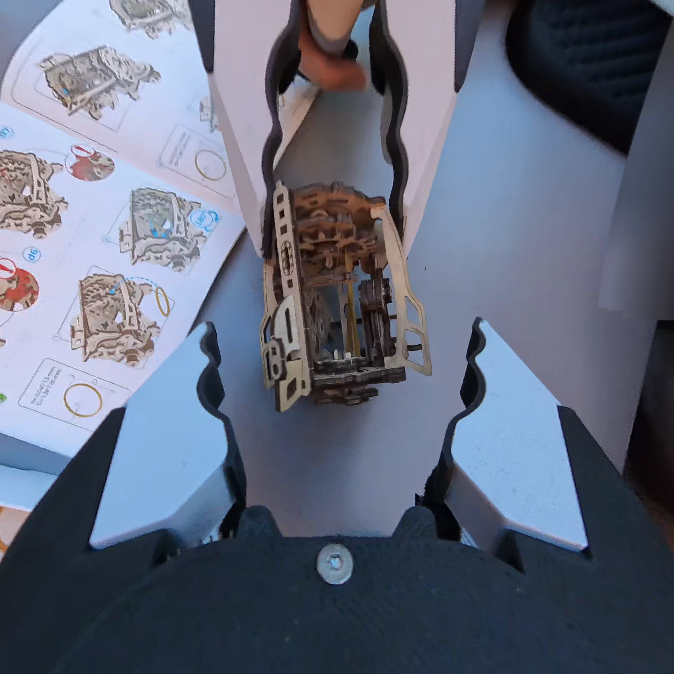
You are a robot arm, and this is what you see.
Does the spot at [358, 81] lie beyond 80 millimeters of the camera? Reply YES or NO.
YES
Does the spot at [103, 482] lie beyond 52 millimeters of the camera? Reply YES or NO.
YES
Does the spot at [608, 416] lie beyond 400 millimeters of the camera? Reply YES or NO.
NO
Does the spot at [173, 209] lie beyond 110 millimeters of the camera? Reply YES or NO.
YES
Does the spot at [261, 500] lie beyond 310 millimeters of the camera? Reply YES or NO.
NO
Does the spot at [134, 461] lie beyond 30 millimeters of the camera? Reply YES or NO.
YES
